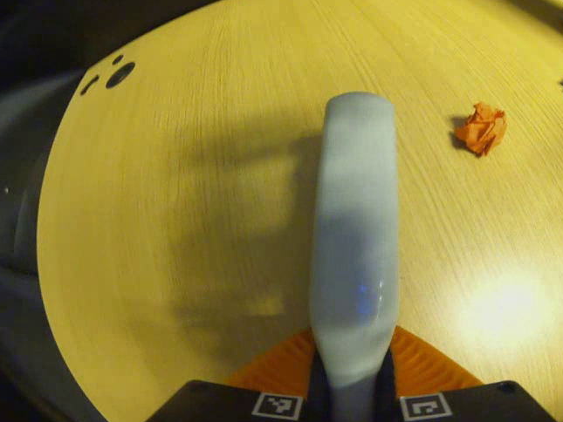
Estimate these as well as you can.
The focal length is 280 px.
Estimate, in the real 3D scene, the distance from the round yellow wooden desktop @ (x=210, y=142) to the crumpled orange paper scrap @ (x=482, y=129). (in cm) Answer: 18.8cm
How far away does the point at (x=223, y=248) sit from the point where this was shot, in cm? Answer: 17.6cm
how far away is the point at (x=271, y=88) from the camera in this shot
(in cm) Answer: 19.7cm
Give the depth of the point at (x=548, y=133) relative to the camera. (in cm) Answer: 12.7cm
